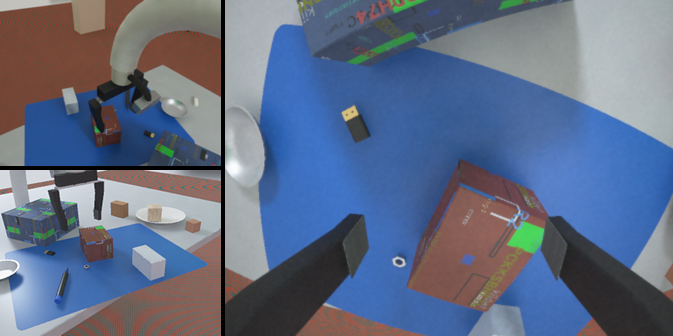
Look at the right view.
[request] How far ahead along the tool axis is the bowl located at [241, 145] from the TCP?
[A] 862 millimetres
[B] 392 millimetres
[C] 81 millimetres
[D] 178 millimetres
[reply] C
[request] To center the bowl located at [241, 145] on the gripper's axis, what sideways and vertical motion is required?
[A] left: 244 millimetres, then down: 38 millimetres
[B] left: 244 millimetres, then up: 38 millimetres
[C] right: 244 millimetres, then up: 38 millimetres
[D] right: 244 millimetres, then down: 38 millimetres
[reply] B
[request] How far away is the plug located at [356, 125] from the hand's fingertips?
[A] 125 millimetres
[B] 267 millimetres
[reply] A
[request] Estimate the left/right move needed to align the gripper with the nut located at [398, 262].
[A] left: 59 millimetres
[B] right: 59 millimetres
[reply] A
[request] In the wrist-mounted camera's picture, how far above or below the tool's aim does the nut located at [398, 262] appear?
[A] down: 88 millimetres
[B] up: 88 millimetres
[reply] A
